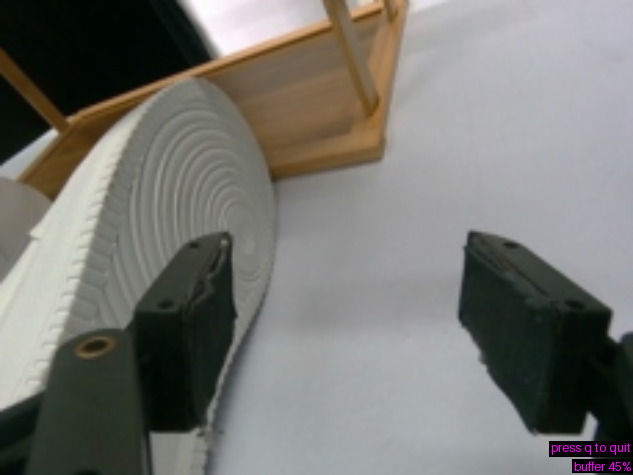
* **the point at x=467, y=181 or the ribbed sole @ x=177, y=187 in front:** The ribbed sole @ x=177, y=187
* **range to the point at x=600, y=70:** 23.9 centimetres
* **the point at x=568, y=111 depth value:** 22.8 centimetres
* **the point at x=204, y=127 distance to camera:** 20.3 centimetres
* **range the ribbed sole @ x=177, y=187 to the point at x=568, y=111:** 20.3 centimetres
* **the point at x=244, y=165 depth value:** 23.0 centimetres
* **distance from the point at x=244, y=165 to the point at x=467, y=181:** 11.8 centimetres
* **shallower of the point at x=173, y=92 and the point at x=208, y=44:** The point at x=173, y=92
